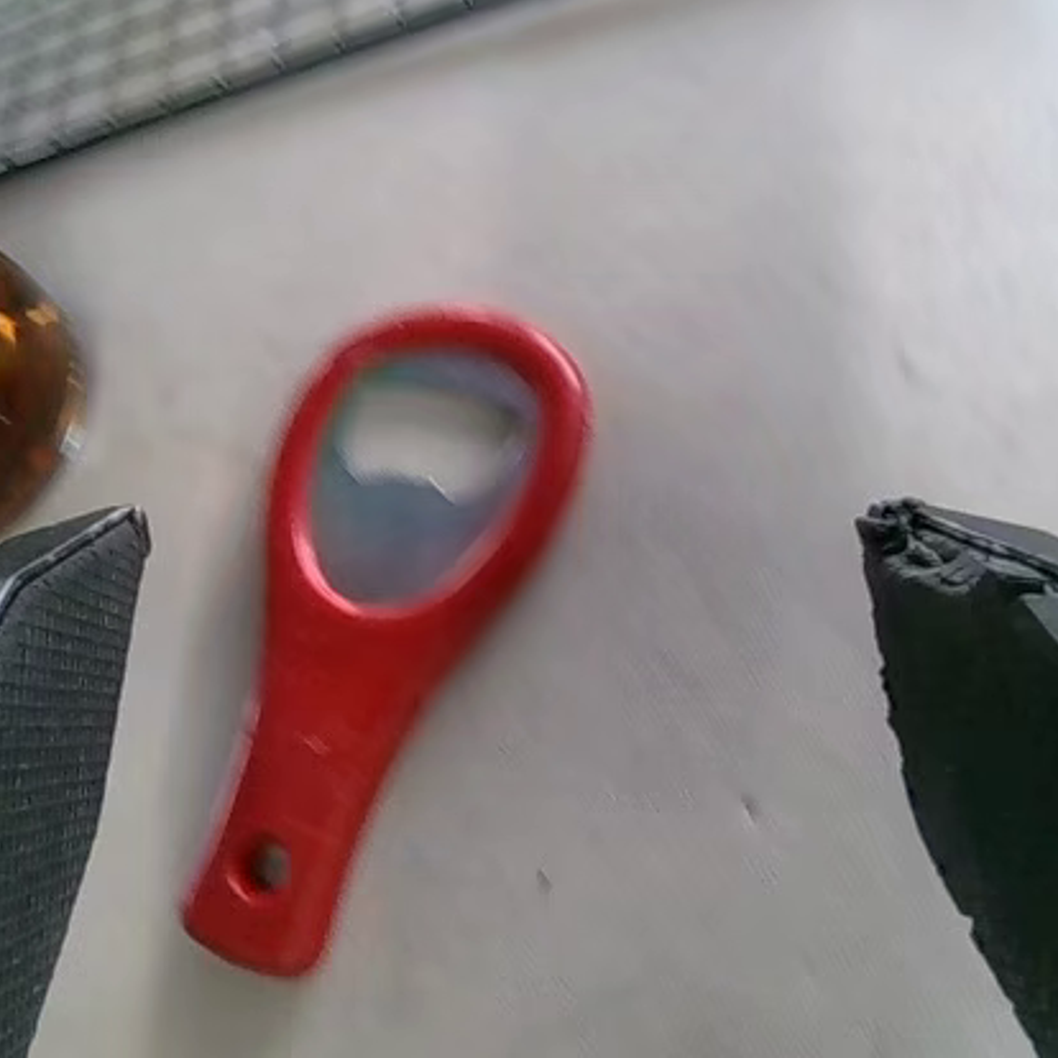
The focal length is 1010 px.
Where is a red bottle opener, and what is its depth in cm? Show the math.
Location: (389, 571)
Opposite edges: (192, 933), (501, 315)
Size in the image = √((501 - 192)² + (933 - 315)²) = 691 px
Real size ≈ 9.2 cm
Distance from the camera = focal length · real size / size in the image = 1010 · 9.2 / 691 = 13.4 cm
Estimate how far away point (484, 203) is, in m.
0.162
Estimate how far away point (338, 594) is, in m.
0.138
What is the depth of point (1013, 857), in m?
0.074
